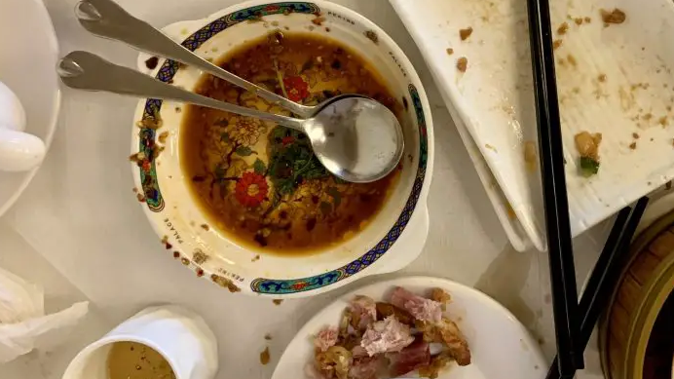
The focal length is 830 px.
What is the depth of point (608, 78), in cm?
45.2
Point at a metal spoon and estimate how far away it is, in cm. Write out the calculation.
Position in the image: (327, 130)
Opposite edges: (58, 65), (400, 150)
Span in the image = √((400 − 58)² + (150 − 65)²) = 352 px
Real span ≈ 18.8 cm
Distance = focal length × real span / span in the image = 830 × 18.8 / 352 = 44.3 cm
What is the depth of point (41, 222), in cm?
46.3
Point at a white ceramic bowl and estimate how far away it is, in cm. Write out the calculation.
Position in the image: (237, 255)
Opposite edges: (178, 24), (374, 273)
Span in the image = √((374 − 178)² + (273 − 24)²) = 317 px
Real span ≈ 16.5 cm
Distance = focal length × real span / span in the image = 830 × 16.5 / 317 = 43.2 cm
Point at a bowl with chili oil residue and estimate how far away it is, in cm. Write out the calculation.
Position in the image: (271, 168)
Opposite edges: (262, 1), (297, 293)
Span in the image = √((297 − 262)² + (293 − 1)²) = 294 px
Real span ≈ 16.0 cm
Distance = focal length × real span / span in the image = 830 × 16.0 / 294 = 45.2 cm
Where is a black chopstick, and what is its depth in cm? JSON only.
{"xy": [549, 131], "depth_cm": 43.0}
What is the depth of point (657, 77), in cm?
44.8
